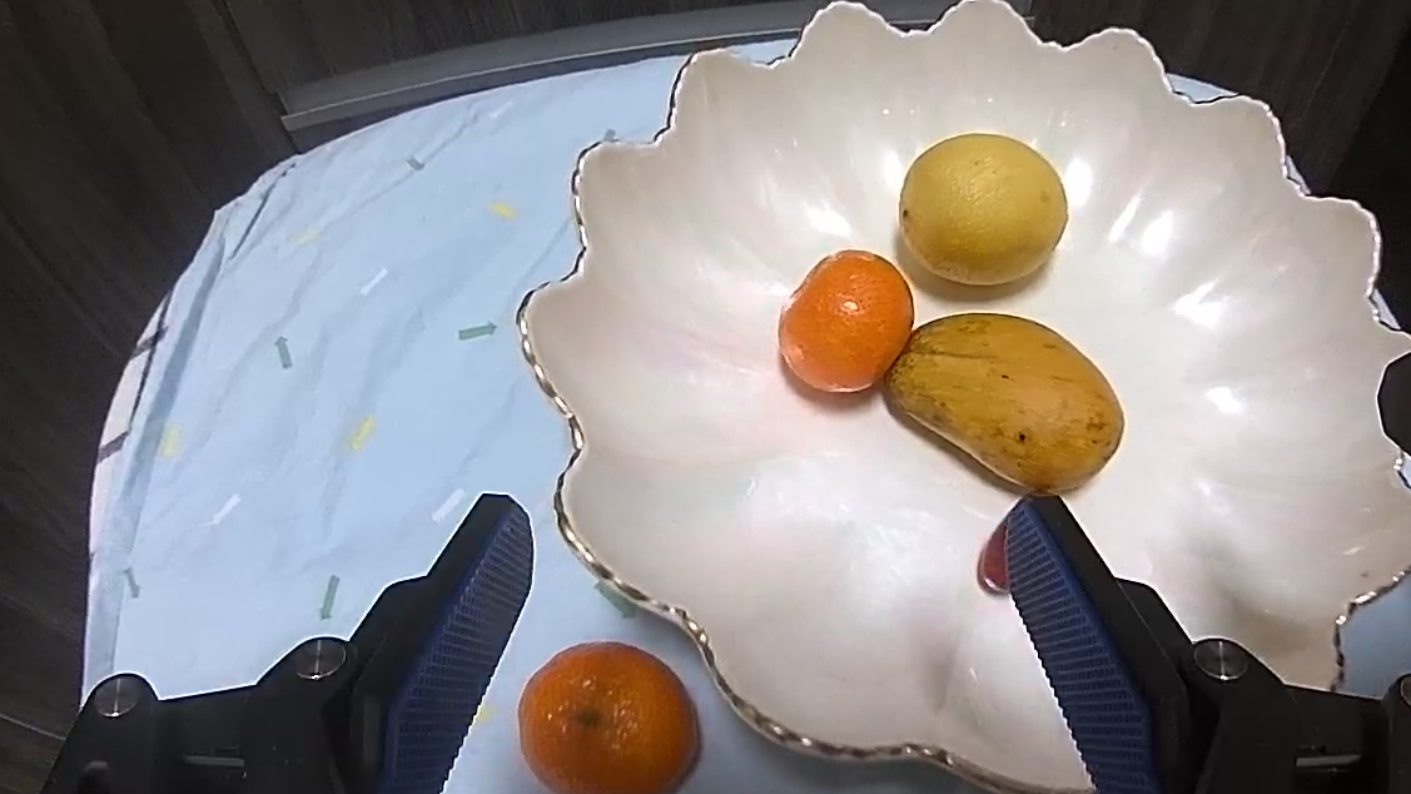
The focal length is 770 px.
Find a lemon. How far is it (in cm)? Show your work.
Location: (982, 208)
Opposite edges: (983, 133), (983, 287)
Size in pixels = 287 - 133 = 154 px
Real size ~ 5.3 cm
Distance from the camera = focal length * real size / size in pixels = 770 * 5.3 / 154 = 26.5 cm
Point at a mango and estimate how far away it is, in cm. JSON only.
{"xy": [1010, 400], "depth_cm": 21.7}
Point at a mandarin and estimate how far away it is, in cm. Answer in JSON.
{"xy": [610, 725], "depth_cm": 16.8}
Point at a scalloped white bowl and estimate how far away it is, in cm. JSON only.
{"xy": [1255, 456], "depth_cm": 22.6}
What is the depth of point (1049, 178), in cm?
25.3
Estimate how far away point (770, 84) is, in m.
0.29
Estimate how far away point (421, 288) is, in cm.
29.7
